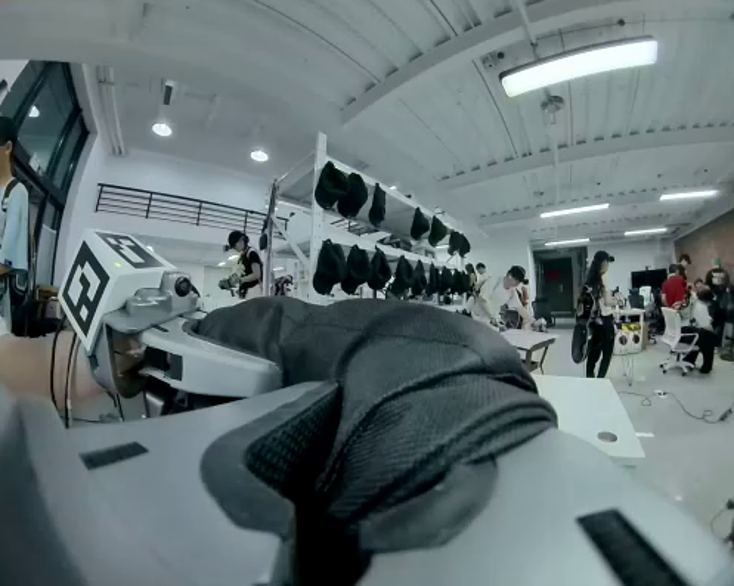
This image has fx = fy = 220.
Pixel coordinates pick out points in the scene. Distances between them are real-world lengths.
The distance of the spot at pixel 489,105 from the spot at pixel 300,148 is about 7 ft.
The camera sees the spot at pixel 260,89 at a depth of 5 ft.
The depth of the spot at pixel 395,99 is 5 ft.
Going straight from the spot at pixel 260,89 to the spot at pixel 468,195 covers 12 ft.
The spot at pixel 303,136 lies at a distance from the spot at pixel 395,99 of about 4 ft.
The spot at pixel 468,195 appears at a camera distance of 12 ft.
